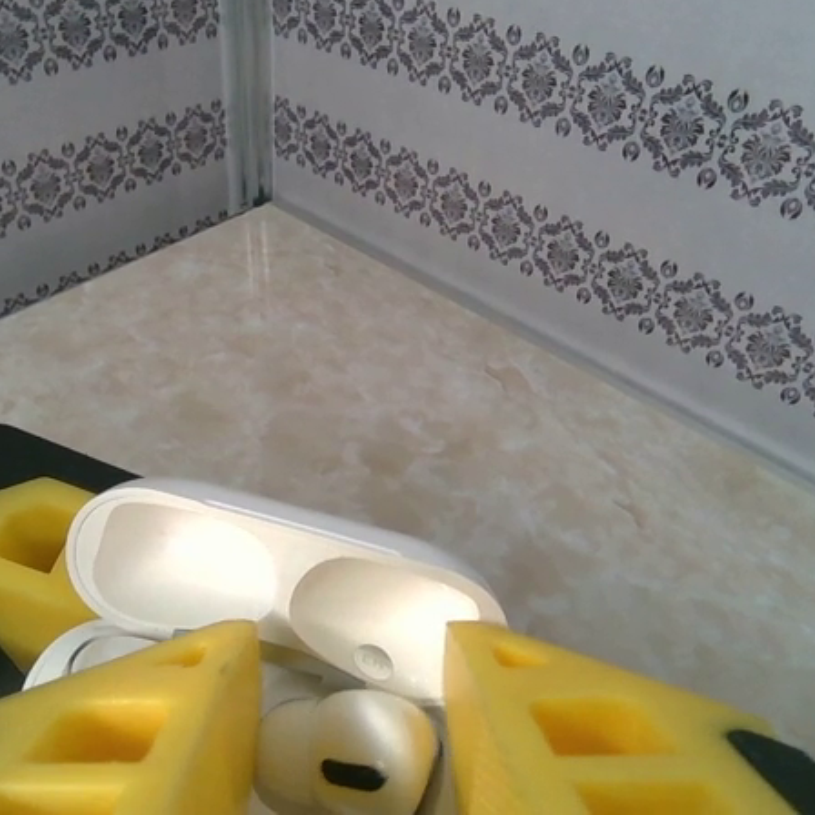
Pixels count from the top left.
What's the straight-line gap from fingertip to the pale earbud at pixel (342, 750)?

12mm.

